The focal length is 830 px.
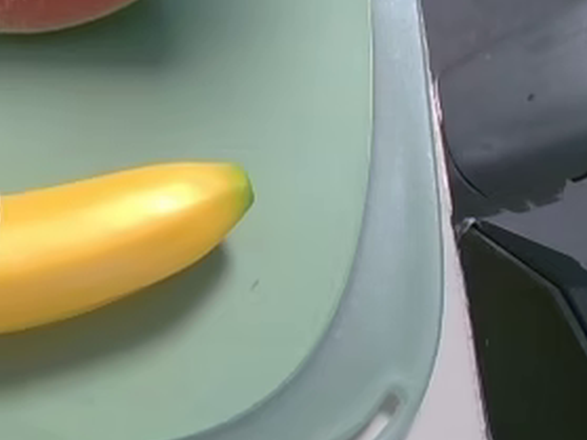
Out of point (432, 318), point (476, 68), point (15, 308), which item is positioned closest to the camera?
point (15, 308)

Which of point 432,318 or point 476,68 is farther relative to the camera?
point 476,68

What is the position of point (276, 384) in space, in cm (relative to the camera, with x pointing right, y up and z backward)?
(-0.4, -3.8, -19.6)

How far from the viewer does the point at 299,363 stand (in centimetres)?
19.9

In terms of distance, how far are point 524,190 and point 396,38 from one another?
1.031ft

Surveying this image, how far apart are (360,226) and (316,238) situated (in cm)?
1.2

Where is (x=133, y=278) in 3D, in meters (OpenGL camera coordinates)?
(-0.035, -0.013, -0.182)

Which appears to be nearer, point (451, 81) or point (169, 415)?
point (169, 415)

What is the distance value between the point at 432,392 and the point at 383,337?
0.056 ft

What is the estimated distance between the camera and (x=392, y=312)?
21.0 centimetres

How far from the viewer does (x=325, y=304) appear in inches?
8.13

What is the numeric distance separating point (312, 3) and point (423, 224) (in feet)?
0.244

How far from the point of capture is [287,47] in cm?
23.8

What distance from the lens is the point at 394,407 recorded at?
0.664ft

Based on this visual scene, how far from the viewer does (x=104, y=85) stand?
0.223 metres

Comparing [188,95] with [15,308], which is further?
[188,95]

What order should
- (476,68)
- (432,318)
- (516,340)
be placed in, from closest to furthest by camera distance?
1. (516,340)
2. (432,318)
3. (476,68)

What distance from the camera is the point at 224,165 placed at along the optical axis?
0.194m

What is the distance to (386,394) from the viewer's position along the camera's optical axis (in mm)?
202

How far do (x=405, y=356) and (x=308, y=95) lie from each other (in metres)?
0.075

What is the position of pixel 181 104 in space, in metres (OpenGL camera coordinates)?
(-0.031, 0.032, -0.225)

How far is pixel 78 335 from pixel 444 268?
0.093 m

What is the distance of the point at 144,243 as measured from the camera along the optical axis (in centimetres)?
18.1
